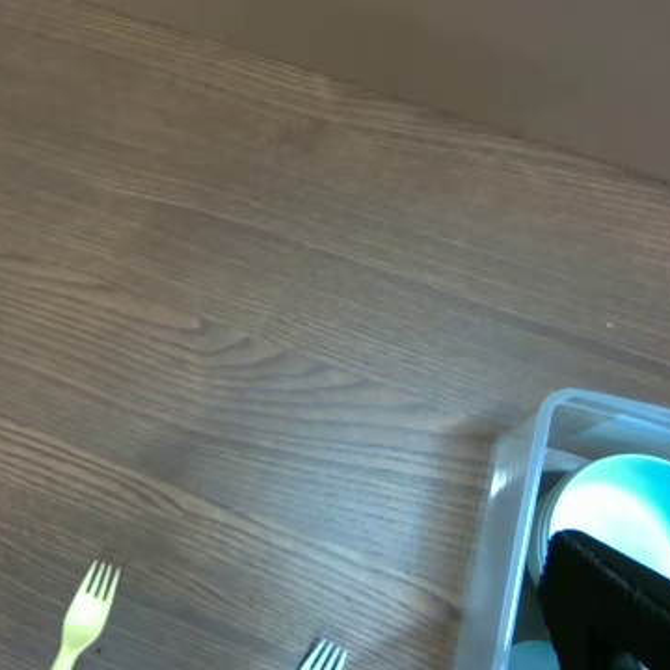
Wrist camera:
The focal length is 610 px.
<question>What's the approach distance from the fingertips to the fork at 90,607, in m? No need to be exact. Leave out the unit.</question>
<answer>0.21</answer>
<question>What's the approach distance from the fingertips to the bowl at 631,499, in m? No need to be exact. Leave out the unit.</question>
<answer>0.23</answer>
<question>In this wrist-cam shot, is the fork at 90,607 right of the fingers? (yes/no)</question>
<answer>no</answer>
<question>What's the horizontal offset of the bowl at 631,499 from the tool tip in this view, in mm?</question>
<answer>right by 247</answer>
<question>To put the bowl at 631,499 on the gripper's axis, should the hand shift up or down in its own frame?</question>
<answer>down</answer>
